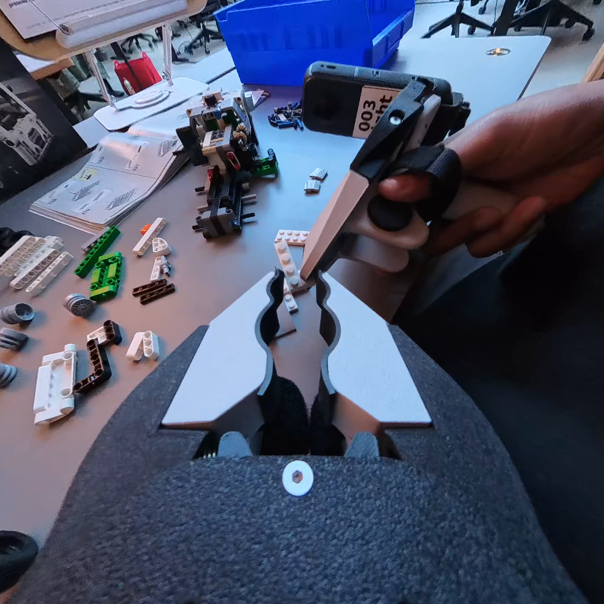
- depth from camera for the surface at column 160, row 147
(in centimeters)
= 36.3
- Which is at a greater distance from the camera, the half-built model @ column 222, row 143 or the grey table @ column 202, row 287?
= half-built model
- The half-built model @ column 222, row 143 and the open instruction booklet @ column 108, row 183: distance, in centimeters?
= 21.0
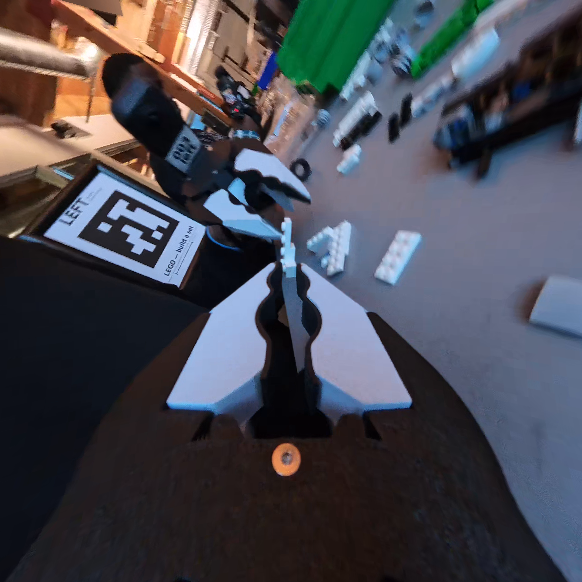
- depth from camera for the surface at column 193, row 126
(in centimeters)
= 296.8
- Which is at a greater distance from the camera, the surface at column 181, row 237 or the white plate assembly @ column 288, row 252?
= surface at column 181, row 237
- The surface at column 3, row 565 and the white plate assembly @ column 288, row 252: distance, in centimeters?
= 22.2
